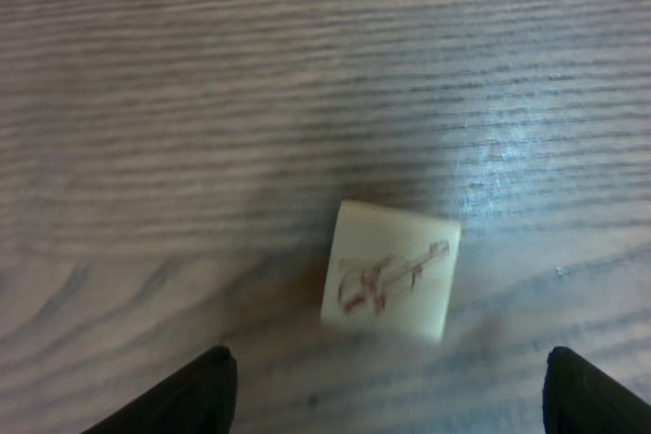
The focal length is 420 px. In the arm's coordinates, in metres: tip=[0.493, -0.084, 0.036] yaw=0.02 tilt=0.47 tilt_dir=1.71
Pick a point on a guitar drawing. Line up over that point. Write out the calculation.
Guitar drawing: at (390, 289)
Spot straight below the gripper: (387, 332)
Gap right in the picture: about 0.002 m
Gap up in the picture: about 0.018 m
Picture right, in the arm's axes = (cos(yaw), sin(yaw)) = (cos(0.02), sin(0.02)) = (1.000, 0.020)
Picture up, in the arm's axes = (-sin(yaw), cos(yaw)) = (-0.020, 1.000)
Move = gap right * picture right + gap up * picture up = 0.002 * (1.000, 0.020) + 0.018 * (-0.020, 1.000) = (0.002, 0.018) m
Goal = tip + move = (0.493, -0.084) + (0.002, 0.018) = (0.495, -0.066) m
Distance to move = sqrt(0.002^2 + 0.018^2) = 0.018 m
Already lined up (within 0.02 m)? 0.018 < 0.02, so yes
